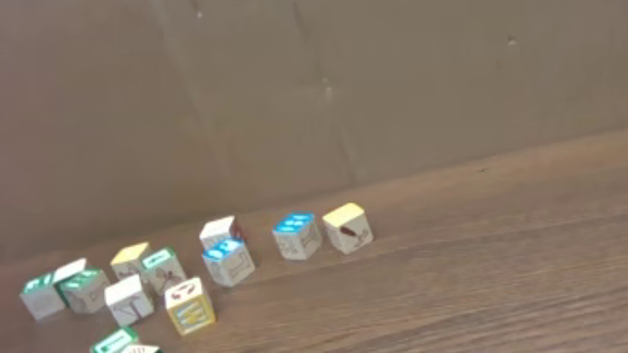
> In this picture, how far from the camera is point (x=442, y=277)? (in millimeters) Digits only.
443
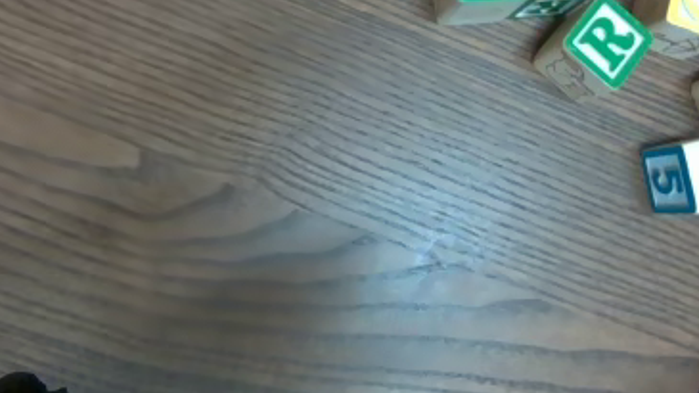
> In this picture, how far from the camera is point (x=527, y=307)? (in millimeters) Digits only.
272
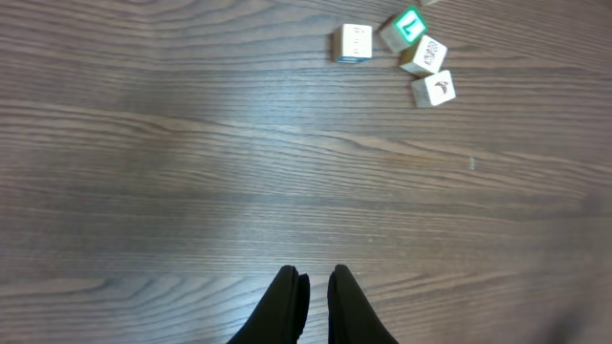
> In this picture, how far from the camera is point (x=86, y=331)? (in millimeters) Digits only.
302
